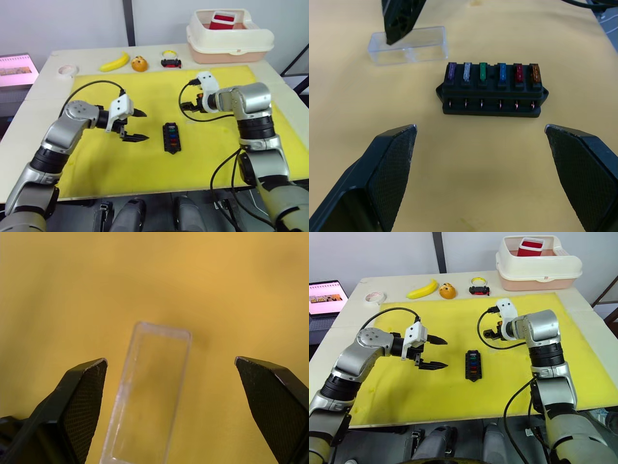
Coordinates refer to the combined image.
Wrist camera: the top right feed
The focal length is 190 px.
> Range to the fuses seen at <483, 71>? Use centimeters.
That's 17.1 cm.
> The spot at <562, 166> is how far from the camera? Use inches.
Looks like 3.4 in.
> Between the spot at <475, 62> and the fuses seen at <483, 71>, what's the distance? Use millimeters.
Straight line: 60 mm.
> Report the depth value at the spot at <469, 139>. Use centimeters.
I'd say 17.2 cm.
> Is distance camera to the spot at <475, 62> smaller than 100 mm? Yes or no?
No
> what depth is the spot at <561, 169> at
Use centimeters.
Close to 8.7 cm.
